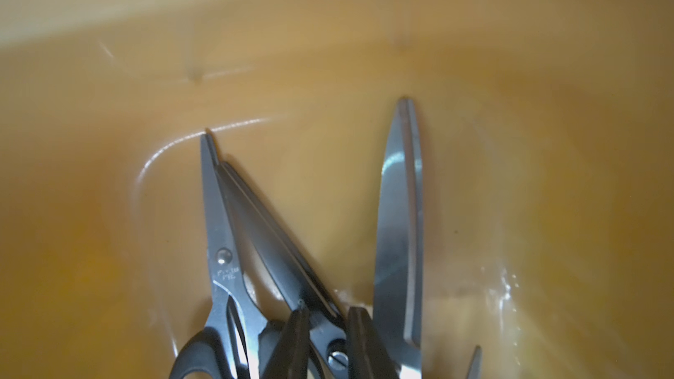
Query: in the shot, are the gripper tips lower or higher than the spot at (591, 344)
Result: higher
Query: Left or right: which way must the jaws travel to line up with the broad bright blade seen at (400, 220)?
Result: right
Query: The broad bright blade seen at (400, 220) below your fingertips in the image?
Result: no
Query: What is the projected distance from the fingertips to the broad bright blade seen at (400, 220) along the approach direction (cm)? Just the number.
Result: 0.8
